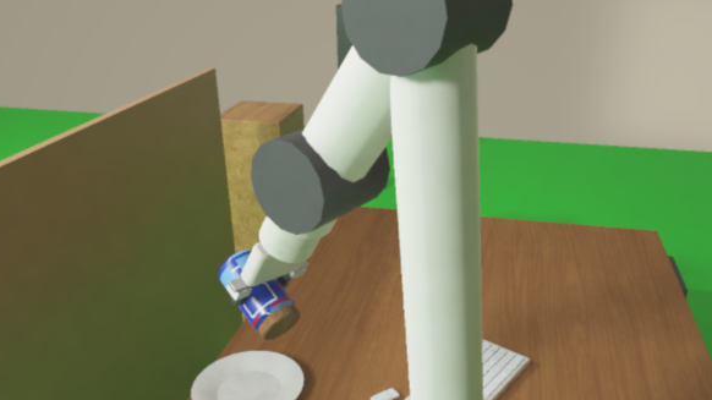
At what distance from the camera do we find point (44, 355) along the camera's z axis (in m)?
1.356

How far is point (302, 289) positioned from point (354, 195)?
2.977 ft

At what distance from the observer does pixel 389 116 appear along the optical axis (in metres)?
0.637

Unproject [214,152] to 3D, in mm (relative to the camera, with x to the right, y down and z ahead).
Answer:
(-437, -147, 2044)

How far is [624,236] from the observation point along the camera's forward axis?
71.67 inches

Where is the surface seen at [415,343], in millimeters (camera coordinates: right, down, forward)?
(64, 153, 683)

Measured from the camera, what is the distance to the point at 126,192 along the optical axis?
159.9 centimetres

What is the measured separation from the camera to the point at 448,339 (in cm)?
66.1

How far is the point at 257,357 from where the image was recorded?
1.319m

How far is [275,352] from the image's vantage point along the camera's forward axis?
1.324 metres

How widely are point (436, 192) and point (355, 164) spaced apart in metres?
0.113

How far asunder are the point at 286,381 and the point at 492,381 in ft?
1.311

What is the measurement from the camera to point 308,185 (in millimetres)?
685
